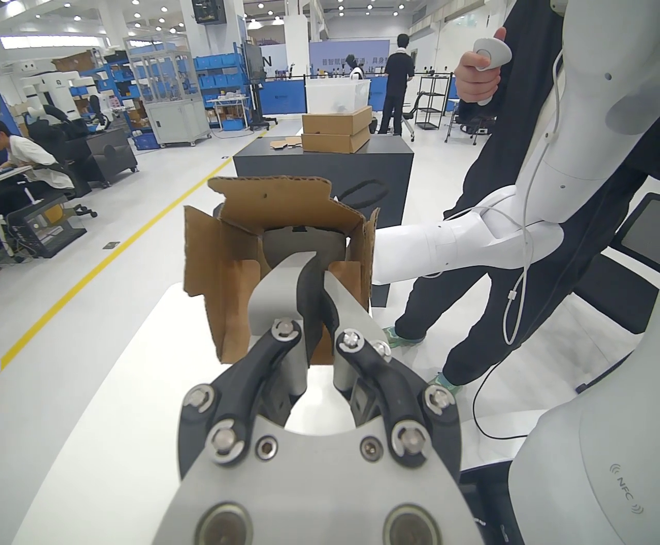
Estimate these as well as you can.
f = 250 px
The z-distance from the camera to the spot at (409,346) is 132 centimetres.
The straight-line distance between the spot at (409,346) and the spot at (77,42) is 850 centimetres.
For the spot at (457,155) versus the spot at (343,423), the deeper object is the spot at (457,155).
